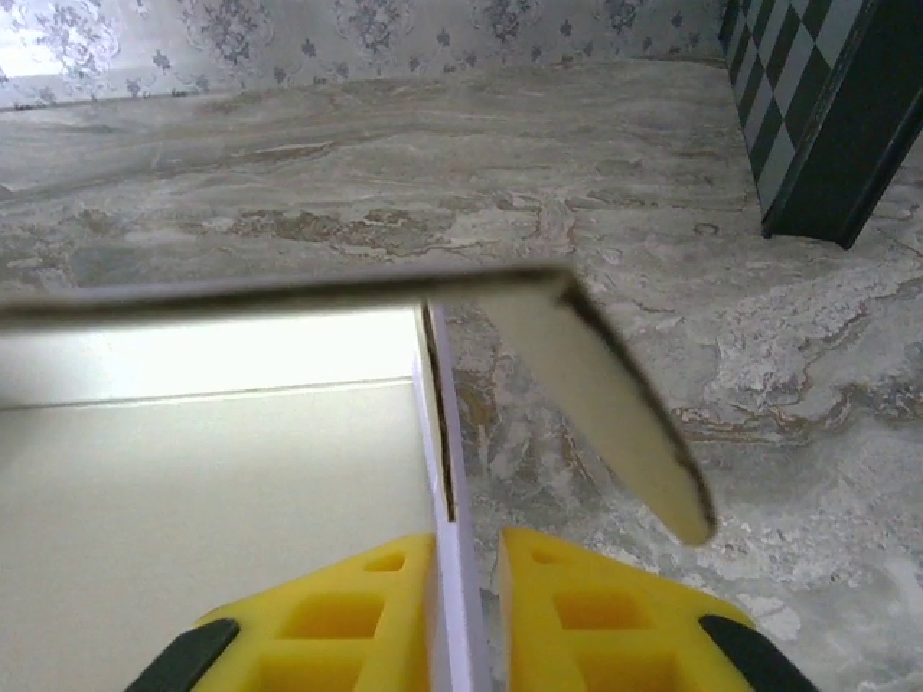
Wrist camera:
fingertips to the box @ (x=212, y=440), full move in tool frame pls Left 8.9 cm, down 4.2 cm and forward 9.6 cm
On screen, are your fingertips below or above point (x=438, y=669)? Above
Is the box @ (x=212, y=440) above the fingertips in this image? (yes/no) Yes
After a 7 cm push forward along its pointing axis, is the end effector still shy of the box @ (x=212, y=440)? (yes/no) Yes
